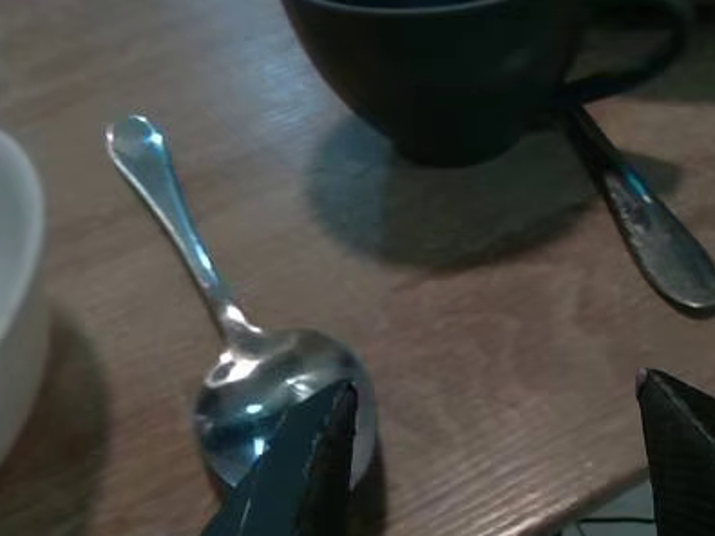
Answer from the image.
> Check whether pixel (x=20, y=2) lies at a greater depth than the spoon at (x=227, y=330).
Yep.
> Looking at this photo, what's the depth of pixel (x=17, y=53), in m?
It's roughly 0.36 m from the lens.
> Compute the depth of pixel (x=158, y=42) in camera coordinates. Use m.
Approximately 0.35 m.
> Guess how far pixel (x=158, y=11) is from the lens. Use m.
It's 0.37 m away.
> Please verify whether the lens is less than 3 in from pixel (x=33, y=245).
Nope.
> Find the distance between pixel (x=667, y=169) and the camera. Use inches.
Looks like 9 in.
